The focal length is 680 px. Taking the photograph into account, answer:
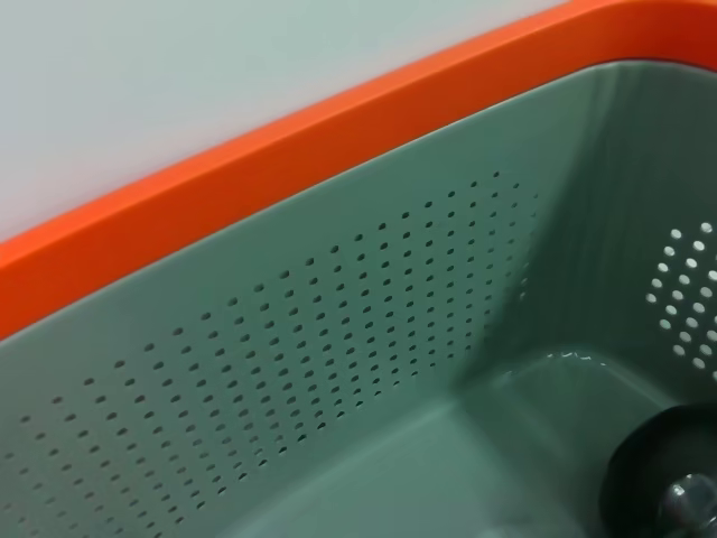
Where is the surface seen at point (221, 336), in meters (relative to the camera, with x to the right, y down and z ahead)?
(-0.044, 0.021, 0.234)

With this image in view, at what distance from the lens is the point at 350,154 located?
0.707ft

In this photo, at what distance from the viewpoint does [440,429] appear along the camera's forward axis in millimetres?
336

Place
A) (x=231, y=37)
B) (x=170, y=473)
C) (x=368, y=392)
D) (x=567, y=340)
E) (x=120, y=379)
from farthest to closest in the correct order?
(x=567, y=340) > (x=368, y=392) > (x=170, y=473) > (x=120, y=379) > (x=231, y=37)

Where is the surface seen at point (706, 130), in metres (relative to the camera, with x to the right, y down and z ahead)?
(0.129, -0.052, 0.250)

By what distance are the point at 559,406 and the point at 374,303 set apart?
0.129m

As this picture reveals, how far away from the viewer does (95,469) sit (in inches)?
9.46

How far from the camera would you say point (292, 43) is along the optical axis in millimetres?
200

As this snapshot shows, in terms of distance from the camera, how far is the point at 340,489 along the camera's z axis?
32.3 cm

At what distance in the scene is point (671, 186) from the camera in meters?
0.273

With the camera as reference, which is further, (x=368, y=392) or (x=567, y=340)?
(x=567, y=340)

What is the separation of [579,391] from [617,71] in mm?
161

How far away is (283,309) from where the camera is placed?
0.243m

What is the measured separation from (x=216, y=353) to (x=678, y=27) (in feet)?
0.644

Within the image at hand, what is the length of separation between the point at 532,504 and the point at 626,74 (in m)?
0.186

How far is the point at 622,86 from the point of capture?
261 millimetres

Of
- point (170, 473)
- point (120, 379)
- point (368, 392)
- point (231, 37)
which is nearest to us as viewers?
point (231, 37)

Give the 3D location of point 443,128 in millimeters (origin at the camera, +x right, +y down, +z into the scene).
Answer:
(31, -49, 231)

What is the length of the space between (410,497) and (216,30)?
0.223 meters

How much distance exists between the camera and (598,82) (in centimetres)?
25.7

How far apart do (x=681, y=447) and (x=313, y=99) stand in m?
0.179

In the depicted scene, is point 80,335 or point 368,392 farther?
point 368,392

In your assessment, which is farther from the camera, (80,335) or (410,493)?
(410,493)
